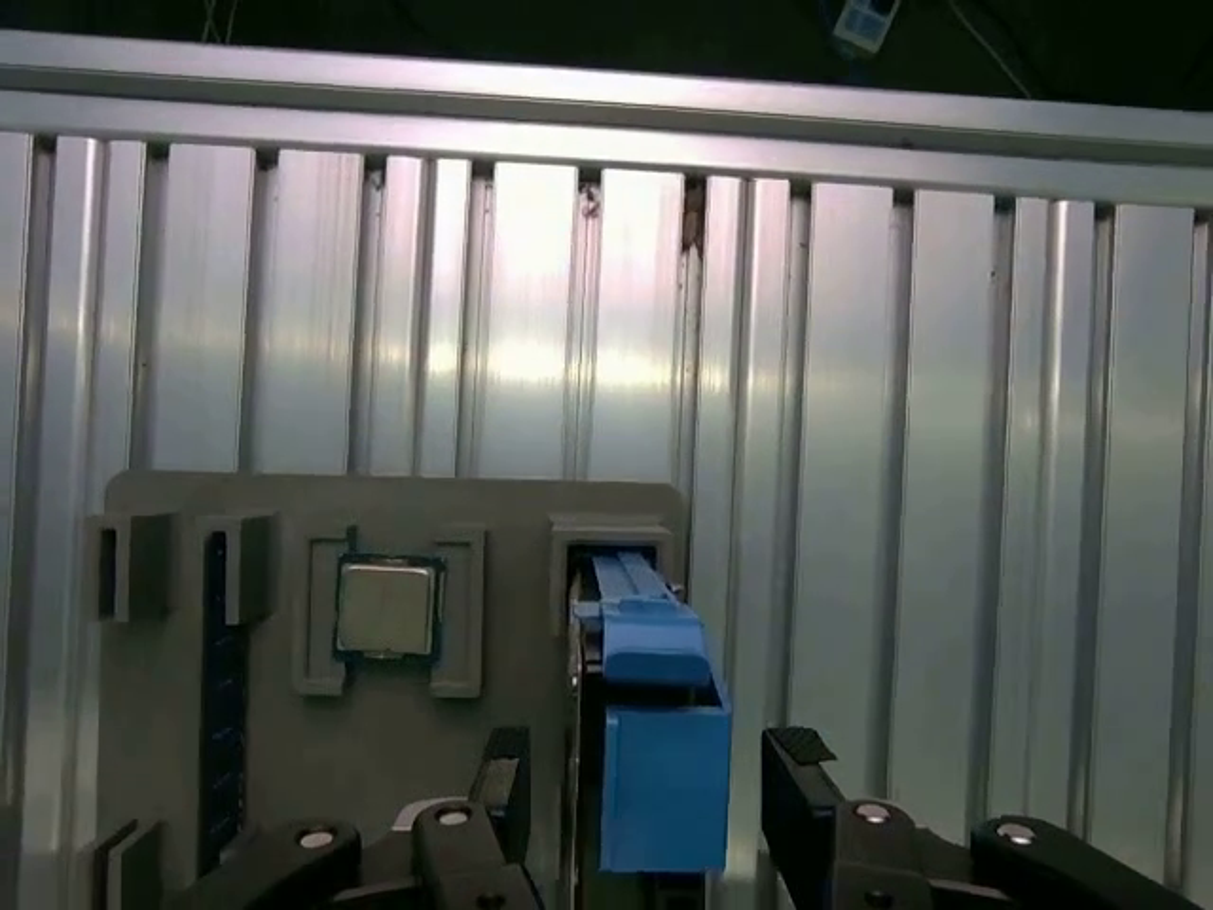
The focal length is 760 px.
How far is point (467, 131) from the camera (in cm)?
28.0
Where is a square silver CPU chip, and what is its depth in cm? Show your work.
Location: (385, 592)
Opposite edges: (385, 659), (390, 559)
Apparent span = sqrt((390 - 385)^2 + (659 - 559)^2) = 100 px
Physical span: about 3.5 cm
Depth = focal length * physical span / apparent span = 760 * 3.5 / 100 = 26.6 cm
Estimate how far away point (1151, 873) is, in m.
0.287
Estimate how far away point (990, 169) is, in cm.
28.7
